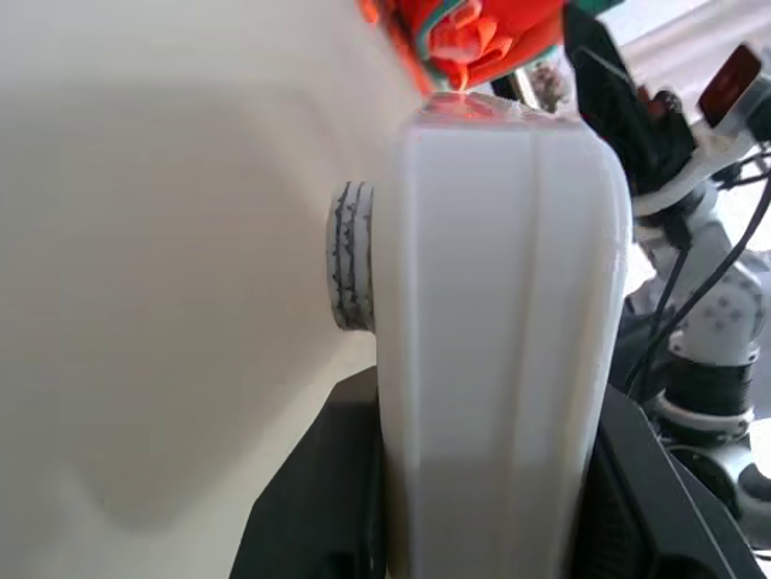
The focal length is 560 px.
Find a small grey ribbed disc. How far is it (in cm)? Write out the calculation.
Location: (348, 255)
Opposite edges: (349, 181), (351, 330)
Size in pixels = √((351 - 349)² + (330 - 181)²) = 149 px
True size ≈ 1.8 cm
Distance from the camera = focal length × true size / size in pixels = 560 × 1.8 / 149 = 6.8 cm
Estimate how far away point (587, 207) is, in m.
0.056
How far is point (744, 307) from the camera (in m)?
0.356
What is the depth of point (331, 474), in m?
0.060
